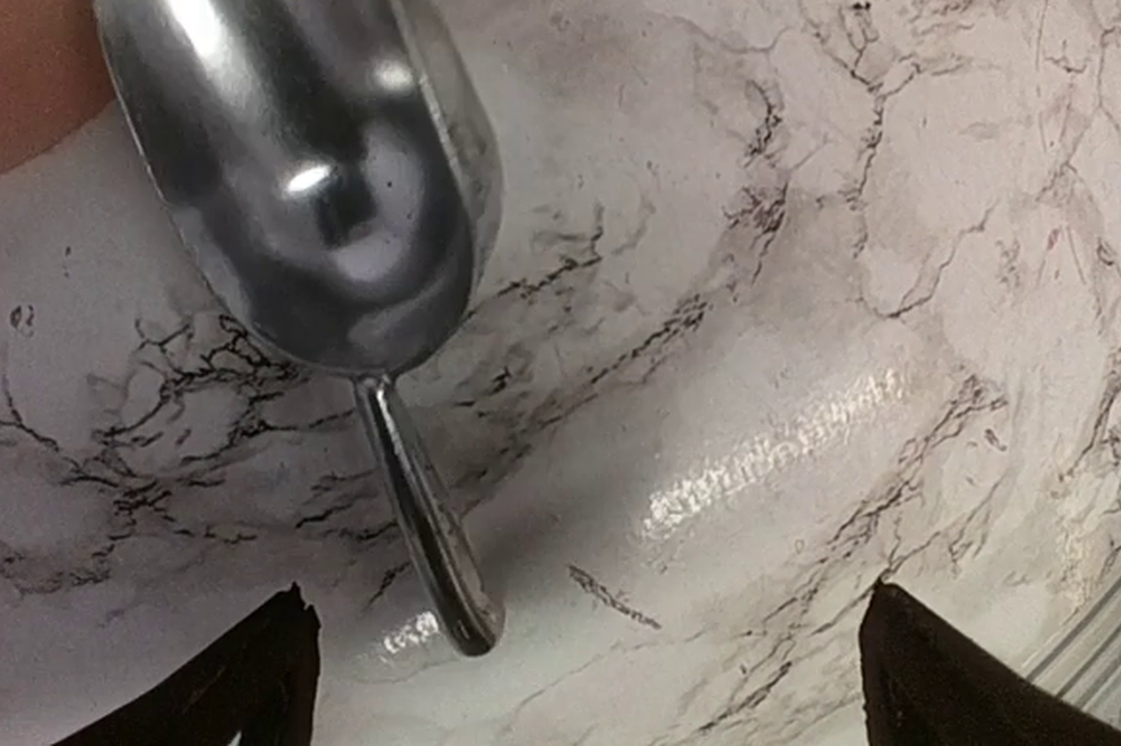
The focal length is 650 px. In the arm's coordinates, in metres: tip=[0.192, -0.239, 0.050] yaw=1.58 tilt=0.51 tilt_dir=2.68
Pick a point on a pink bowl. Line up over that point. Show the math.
Pink bowl: at (31, 79)
Where the gripper would land: (538, 542)
Gap right in the image: about -0.114 m
Gap up in the image: about 0.101 m
Image right, in the arm's axes = (cos(yaw), sin(yaw)) = (cos(1.58), sin(1.58)) = (-0.009, 1.000)
Image up, in the arm's axes = (-sin(yaw), cos(yaw)) = (-1.000, -0.009)
Move = gap right * image right + gap up * image up = -0.114 * (-0.009, 1.000) + 0.101 * (-1.000, -0.009) = (-0.100, -0.115) m
New position = tip + move = (0.192, -0.239) + (-0.100, -0.115) = (0.092, -0.354) m
Distance to move = sqrt((-0.100)^2 + (-0.115)^2) = 0.152 m
Lined up to begin with (within 0.02 m)? 0.152 >= 0.02, so no
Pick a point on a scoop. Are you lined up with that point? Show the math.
Scoop: at (313, 133)
Where the gripper would land: (538, 542)
Gap right in the image: about -0.043 m
Gap up in the image: about 0.082 m
Image right, in the arm's axes = (cos(yaw), sin(yaw)) = (cos(1.58), sin(1.58)) = (-0.009, 1.000)
Image up, in the arm's axes = (-sin(yaw), cos(yaw)) = (-1.000, -0.009)
Move = gap right * image right + gap up * image up = -0.043 * (-0.009, 1.000) + 0.082 * (-1.000, -0.009) = (-0.082, -0.044) m
New position = tip + move = (0.192, -0.239) + (-0.082, -0.044) = (0.110, -0.283) m
Distance to move = sqrt((-0.082)^2 + (-0.044)^2) = 0.093 m
Lined up (within 0.02 m)? 0.093 >= 0.02, so no
